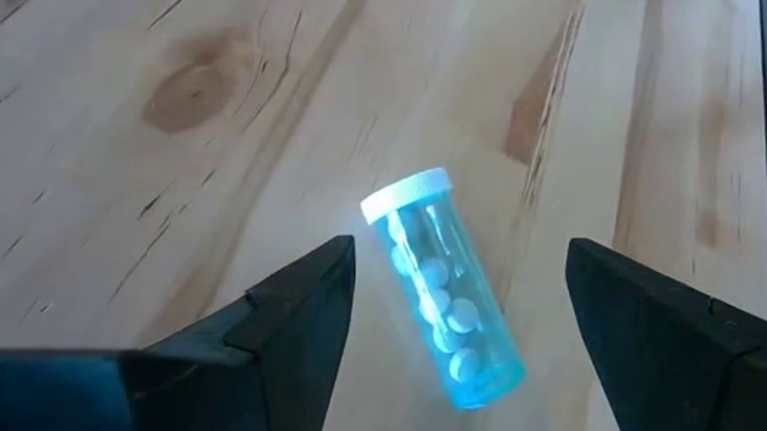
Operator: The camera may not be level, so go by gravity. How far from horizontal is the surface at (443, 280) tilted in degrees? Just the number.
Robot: 10
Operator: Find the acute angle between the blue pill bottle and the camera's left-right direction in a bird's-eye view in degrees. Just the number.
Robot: 63
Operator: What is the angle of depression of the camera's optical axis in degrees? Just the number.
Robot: 65
